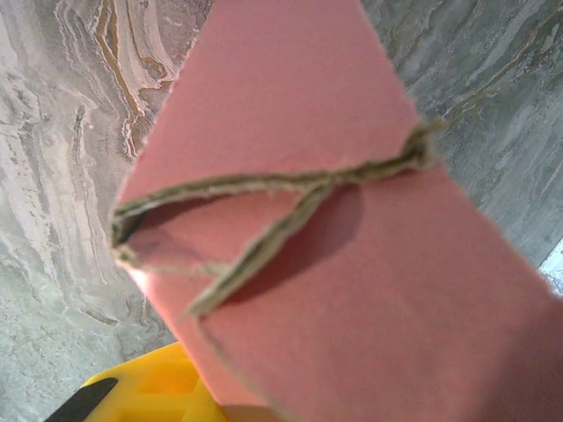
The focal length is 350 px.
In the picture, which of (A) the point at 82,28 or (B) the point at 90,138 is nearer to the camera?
(A) the point at 82,28

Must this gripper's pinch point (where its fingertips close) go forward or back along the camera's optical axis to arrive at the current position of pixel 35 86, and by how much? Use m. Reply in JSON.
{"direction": "forward", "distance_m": 0.030}

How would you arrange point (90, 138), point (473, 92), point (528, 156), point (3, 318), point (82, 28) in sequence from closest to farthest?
1. point (82, 28)
2. point (90, 138)
3. point (3, 318)
4. point (473, 92)
5. point (528, 156)

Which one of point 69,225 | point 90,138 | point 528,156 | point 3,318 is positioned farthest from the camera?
point 528,156

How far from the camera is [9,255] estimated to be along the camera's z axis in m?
0.162

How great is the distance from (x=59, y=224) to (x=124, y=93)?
0.240 ft

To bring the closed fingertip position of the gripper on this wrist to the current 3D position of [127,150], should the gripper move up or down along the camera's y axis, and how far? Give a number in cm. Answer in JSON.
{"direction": "up", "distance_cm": 6.2}

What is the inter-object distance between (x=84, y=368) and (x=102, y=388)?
228 mm

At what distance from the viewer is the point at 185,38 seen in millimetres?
131

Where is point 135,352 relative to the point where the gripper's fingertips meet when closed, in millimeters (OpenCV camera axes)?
(-112, 69, 159)

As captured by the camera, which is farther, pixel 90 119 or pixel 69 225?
pixel 69 225

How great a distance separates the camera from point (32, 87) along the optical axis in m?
0.123

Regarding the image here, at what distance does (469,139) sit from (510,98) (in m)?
0.035

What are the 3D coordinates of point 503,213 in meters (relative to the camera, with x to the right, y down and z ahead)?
(0.213, 0.002, 0.334)

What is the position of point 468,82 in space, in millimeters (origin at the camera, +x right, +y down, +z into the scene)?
(108, -76, 202)

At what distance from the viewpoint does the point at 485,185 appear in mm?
286

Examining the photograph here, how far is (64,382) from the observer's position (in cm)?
24.4

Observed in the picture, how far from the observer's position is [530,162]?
29.0cm

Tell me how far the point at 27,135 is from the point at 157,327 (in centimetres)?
15.8

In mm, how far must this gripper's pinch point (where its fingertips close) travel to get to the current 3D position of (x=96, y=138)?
115

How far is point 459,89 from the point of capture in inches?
8.00

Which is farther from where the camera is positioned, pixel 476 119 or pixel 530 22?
pixel 476 119

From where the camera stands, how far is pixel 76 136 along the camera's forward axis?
139 millimetres

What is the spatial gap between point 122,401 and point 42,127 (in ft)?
0.392

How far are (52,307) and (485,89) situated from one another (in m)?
0.287

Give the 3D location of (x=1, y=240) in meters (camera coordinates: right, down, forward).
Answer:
(-0.130, 0.013, 0.156)

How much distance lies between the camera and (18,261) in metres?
0.166
